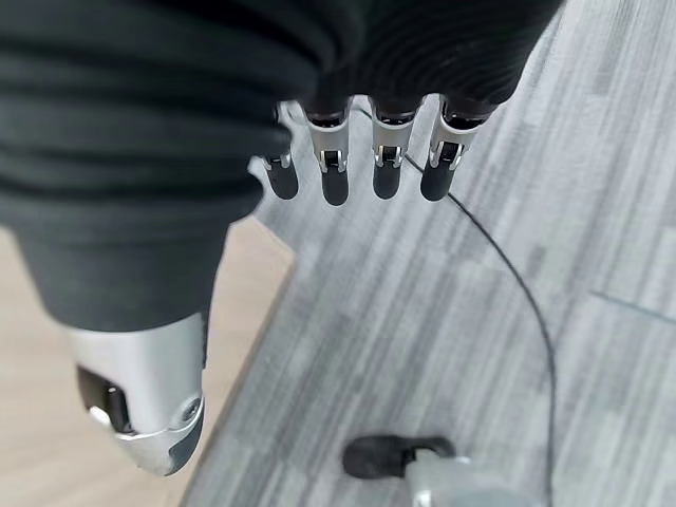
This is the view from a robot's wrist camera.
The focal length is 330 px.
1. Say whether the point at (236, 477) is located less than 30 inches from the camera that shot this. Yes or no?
yes
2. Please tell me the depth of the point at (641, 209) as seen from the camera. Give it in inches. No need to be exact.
around 23 inches
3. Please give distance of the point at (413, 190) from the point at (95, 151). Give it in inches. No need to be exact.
around 26 inches
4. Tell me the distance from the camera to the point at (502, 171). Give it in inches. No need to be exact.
around 25 inches
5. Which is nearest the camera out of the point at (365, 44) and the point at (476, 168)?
the point at (365, 44)
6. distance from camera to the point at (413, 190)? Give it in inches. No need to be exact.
around 25 inches
